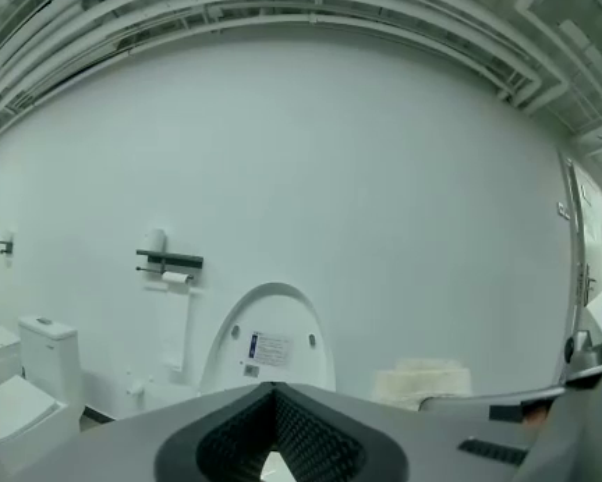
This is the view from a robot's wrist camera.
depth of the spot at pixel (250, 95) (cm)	101
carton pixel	not visible
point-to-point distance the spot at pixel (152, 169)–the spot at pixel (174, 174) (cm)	15
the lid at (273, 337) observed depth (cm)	64
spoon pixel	no spoon visible
